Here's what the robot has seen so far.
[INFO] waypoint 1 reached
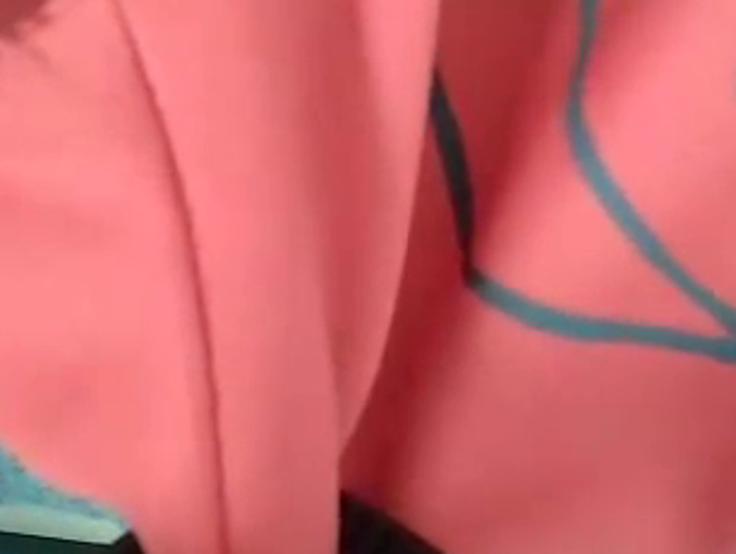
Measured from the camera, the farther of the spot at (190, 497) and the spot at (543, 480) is the spot at (543, 480).
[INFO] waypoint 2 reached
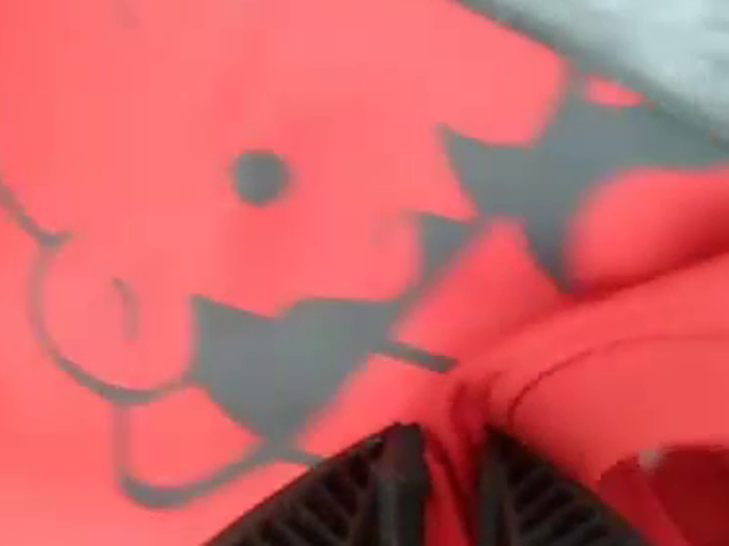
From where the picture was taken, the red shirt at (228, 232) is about one hundred thirty-four millimetres away.
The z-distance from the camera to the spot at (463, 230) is one hundred twenty-nine millimetres.
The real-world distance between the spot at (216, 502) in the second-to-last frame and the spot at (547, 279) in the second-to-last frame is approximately sixty-nine millimetres.
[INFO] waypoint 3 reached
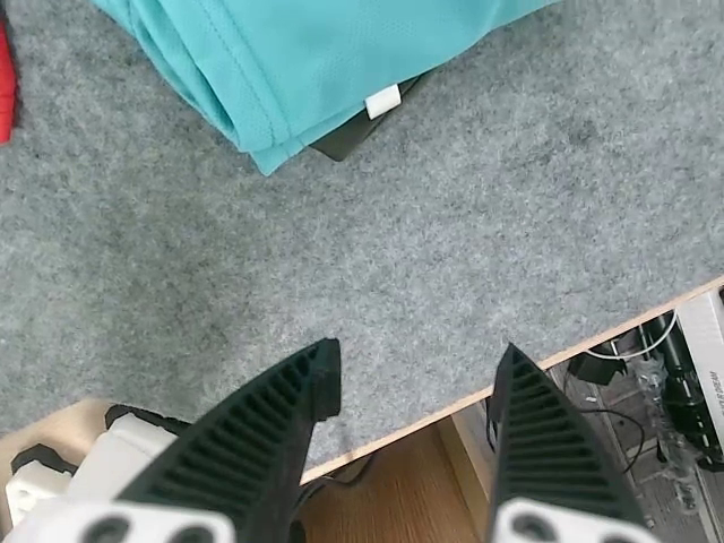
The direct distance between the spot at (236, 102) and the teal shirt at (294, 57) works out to twenty-seven millimetres.
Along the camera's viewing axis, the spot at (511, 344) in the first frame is one hundred sixty-four millimetres out.
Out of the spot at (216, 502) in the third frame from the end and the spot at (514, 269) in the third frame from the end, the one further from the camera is the spot at (514, 269) in the third frame from the end.
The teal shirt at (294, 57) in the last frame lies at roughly one hundred seventy-six millimetres from the camera.
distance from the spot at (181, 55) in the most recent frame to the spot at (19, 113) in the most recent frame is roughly ninety millimetres
